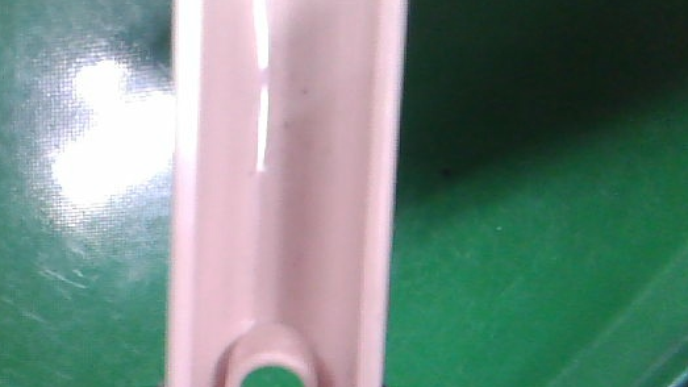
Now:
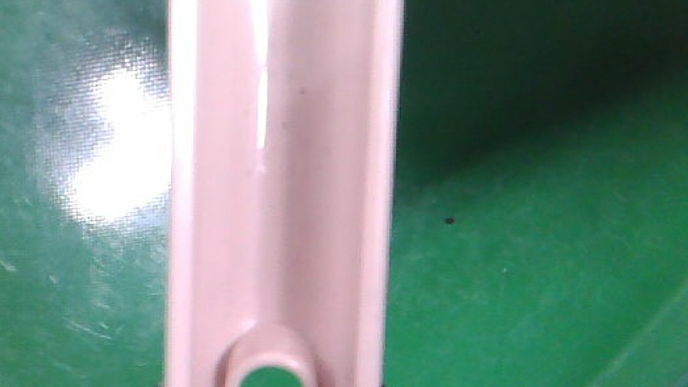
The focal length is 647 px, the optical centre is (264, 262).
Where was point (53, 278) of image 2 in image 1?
[26, 219]
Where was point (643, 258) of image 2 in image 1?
[639, 222]
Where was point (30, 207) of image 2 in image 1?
[6, 139]
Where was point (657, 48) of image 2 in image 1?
out of view
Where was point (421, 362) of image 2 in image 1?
[408, 325]
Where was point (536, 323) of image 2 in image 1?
[526, 286]
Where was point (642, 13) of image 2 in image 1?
out of view
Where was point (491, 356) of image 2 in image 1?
[479, 320]
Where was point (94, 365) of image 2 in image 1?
[66, 316]
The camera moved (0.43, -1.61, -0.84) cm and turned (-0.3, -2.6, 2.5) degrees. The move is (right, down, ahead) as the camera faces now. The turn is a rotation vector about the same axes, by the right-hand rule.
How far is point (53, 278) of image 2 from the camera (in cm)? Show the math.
Match in image 1: (26, 219)
Lens distortion: small
Corrected for the turn = (26, 219) rotated by (0.3, 2.6, -2.5) degrees = (57, 226)
Shift in y = 226 - 278 = -52 px
Pixels from centre = 226 - 262 = -36 px
Depth = (focal length * move down - pixels from centre * move ahead) / shift = (647 * (-1.61) - (-36) * (-0.84)) / (-52) = (-1041.67 - 30.24) / (-52) = -1071.91 / (-52) = 20.6 cm
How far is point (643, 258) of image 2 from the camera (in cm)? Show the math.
Match in image 1: (639, 222)
Lens distortion: small
Corrected for the turn = (639, 222) rotated by (0.3, 2.6, -2.5) degrees = (677, 200)
Shift in y = 200 - 258 = -58 px
Pixels from centre = 200 - 262 = -62 px
Depth = (focal length * move down - pixels from centre * move ahead) / shift = (647 * (-1.61) - (-62) * (-0.84)) / (-58) = (-1041.67 - 52.08) / (-58) = -1093.75 / (-58) = 18.9 cm
